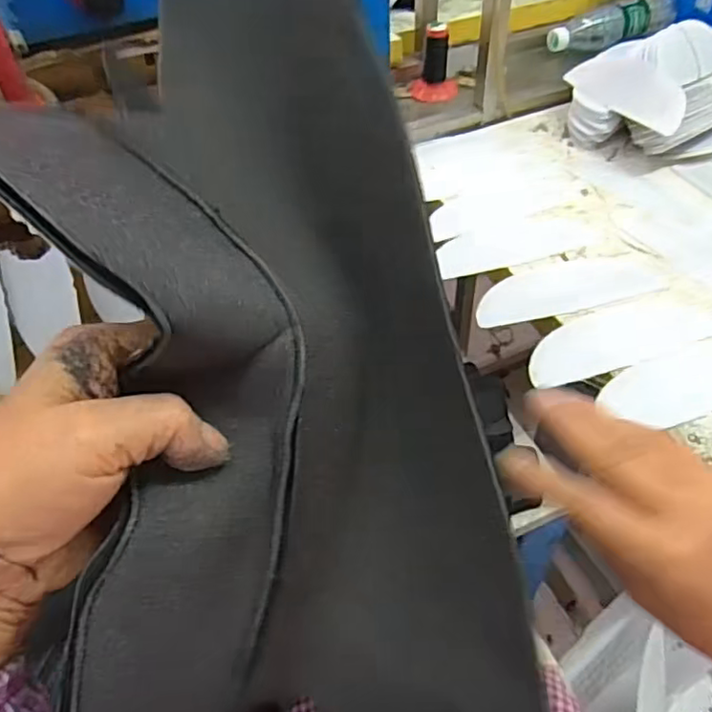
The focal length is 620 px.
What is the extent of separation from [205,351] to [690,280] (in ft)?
1.901

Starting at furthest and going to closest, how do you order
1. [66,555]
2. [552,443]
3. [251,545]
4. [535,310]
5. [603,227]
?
[603,227], [535,310], [552,443], [251,545], [66,555]

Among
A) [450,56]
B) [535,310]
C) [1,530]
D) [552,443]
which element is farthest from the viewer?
[450,56]

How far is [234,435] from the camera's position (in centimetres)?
23.4

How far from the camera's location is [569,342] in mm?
570

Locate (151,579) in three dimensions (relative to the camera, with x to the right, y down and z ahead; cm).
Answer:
(-7.0, 7.6, 21.1)

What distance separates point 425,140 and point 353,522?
2.102 feet

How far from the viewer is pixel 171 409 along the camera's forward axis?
0.207 m

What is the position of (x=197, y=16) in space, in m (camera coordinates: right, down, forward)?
(-0.072, -0.154, 0.275)

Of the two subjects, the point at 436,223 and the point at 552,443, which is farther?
the point at 436,223

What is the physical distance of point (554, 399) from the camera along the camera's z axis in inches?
13.20

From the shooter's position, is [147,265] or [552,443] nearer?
[147,265]

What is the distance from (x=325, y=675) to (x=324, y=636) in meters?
0.017

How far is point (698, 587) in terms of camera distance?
27.6cm

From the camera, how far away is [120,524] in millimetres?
206

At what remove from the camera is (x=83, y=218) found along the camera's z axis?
179mm

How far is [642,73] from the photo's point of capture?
74.7 centimetres

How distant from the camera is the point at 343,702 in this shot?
282mm

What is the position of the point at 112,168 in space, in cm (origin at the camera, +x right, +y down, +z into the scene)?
(-8.6, -6.6, 21.4)

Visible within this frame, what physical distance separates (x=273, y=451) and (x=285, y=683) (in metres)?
0.117

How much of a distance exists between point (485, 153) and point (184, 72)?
1.892 feet

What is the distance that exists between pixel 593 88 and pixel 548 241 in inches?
10.10

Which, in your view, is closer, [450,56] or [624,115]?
[624,115]
